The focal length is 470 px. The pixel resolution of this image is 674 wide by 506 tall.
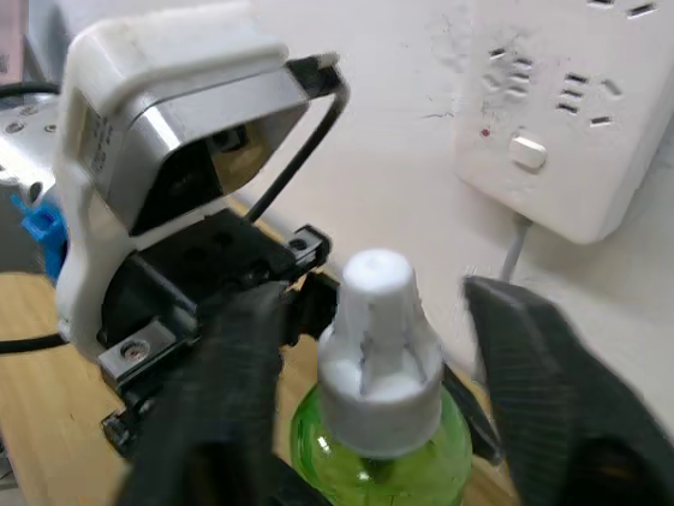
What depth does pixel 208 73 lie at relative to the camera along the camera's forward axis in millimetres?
98

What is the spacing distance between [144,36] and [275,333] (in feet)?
0.21

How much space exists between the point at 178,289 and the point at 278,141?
0.172 ft

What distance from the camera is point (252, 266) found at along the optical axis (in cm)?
15.1

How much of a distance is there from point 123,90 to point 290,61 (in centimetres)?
4.3

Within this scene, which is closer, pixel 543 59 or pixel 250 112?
pixel 250 112

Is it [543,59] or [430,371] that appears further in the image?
[543,59]

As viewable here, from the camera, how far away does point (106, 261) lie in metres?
0.14

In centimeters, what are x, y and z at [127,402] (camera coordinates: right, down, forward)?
(-5.3, 3.8, 12.0)

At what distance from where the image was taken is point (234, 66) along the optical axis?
0.10 meters

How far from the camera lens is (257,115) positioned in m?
0.10

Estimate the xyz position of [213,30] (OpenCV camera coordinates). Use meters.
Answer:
(-0.027, -0.048, 0.099)

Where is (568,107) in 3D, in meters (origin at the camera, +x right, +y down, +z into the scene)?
(0.101, -0.063, 0.201)

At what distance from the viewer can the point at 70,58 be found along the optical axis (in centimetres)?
9.3

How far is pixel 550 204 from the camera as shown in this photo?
0.23 meters

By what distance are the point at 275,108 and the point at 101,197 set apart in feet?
0.17

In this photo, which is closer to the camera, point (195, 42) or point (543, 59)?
point (195, 42)

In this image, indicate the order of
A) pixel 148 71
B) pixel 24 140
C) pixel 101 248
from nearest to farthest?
pixel 148 71, pixel 101 248, pixel 24 140

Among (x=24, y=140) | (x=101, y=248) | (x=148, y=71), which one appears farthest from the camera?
(x=24, y=140)

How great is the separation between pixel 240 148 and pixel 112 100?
0.105ft

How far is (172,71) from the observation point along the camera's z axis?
0.09 m

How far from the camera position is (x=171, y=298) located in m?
0.14
